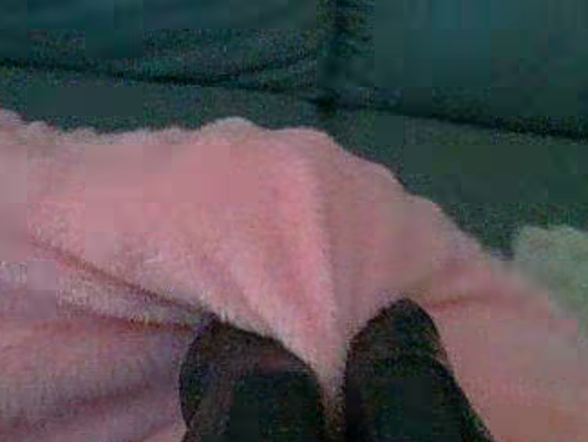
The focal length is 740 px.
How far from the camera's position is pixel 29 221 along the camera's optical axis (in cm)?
10.4

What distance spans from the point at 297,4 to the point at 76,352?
1.631ft

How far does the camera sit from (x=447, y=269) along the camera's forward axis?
127 mm

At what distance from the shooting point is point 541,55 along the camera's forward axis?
22.18 inches

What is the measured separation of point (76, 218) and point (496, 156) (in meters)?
0.429

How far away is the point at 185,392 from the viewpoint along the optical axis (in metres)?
0.084

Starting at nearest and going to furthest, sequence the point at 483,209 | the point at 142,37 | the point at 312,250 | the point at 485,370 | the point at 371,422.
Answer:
the point at 371,422 → the point at 312,250 → the point at 485,370 → the point at 483,209 → the point at 142,37

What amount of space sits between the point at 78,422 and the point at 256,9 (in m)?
0.492

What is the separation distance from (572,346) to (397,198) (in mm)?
45

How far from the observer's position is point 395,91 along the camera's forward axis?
22.88 inches

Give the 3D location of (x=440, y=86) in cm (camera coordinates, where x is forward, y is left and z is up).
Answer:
(57.7, -11.1, 10.2)

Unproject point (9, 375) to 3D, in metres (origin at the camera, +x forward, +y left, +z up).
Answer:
(0.091, 0.036, -0.020)

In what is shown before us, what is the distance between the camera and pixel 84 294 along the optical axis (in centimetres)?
9.6

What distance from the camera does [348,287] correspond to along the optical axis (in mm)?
88

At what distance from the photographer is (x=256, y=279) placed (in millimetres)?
86

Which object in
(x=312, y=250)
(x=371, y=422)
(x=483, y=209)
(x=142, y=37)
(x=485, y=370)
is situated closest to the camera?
(x=371, y=422)

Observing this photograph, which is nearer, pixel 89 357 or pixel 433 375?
pixel 433 375

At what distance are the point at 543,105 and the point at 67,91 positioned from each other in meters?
0.349

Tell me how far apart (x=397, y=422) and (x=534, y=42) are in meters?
0.541

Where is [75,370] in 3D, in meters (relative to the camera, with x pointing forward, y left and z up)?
(0.094, 0.029, -0.020)

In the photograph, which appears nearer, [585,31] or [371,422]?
[371,422]

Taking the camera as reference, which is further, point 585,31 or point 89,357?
point 585,31

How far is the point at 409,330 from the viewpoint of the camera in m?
0.083
